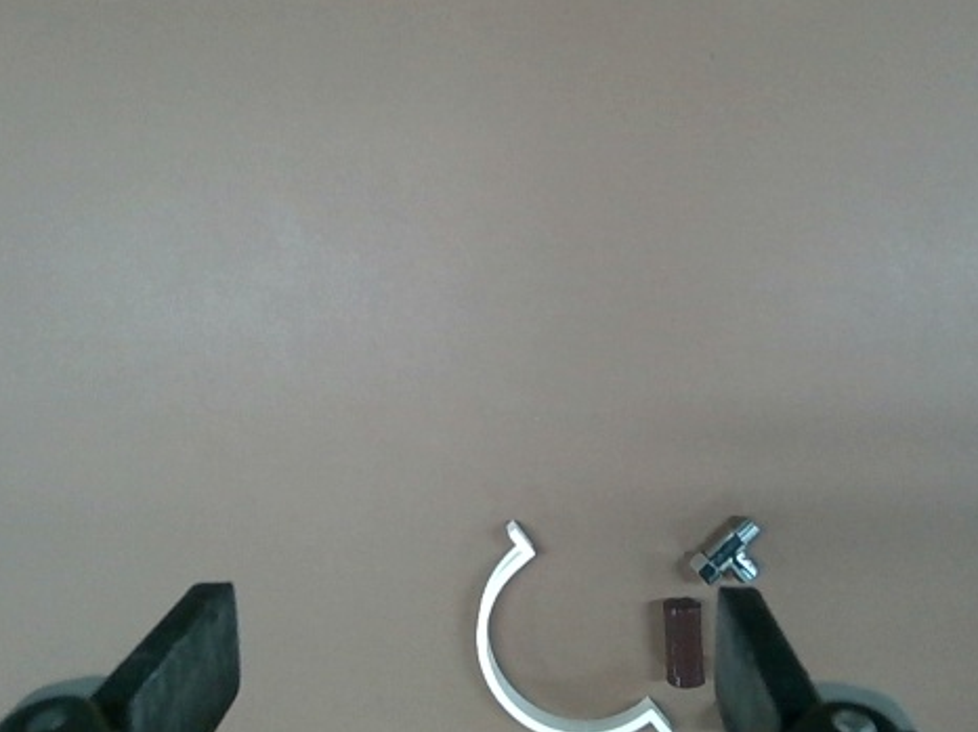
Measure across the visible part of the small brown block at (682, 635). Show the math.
Actual size ≈ 6.7 cm
Edge pixels: (681, 598), (685, 688)
Size in the image = √((685 − 681)² + (688 − 598)²) = 90 px
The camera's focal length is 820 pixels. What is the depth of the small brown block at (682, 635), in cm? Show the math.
Depth = focal length × actual size / size in the image = 820 × 6.7 / 90 = 61.0 cm
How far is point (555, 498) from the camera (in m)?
0.642
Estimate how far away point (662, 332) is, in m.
0.645
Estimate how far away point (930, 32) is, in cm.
64.9
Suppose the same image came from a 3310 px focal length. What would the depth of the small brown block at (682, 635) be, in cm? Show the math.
Depth = focal length × actual size / size in the image = 3310 × 6.7 / 90 = 246.4 cm
